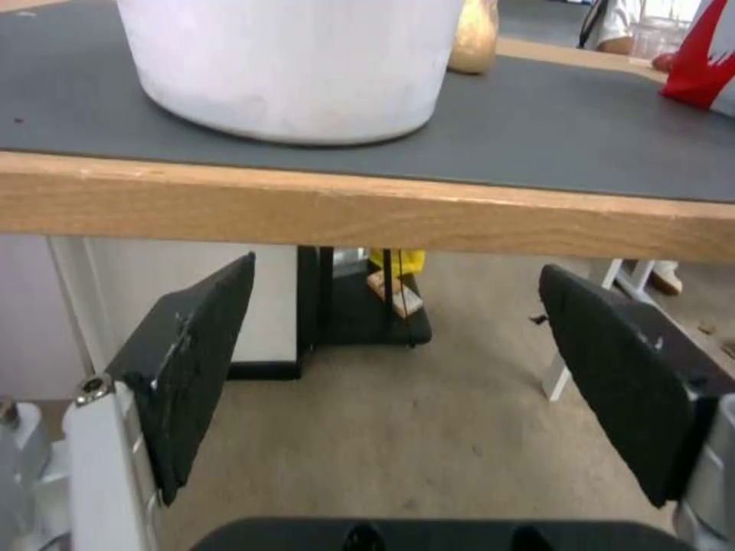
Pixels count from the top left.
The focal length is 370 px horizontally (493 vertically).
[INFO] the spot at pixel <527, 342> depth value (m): 1.385
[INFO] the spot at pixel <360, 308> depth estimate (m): 1.296
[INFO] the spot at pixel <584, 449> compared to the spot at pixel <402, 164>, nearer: spot at pixel <402, 164>
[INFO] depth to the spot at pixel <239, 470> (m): 0.927
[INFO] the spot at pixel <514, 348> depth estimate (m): 1.346
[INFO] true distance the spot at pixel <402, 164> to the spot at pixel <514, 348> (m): 1.278
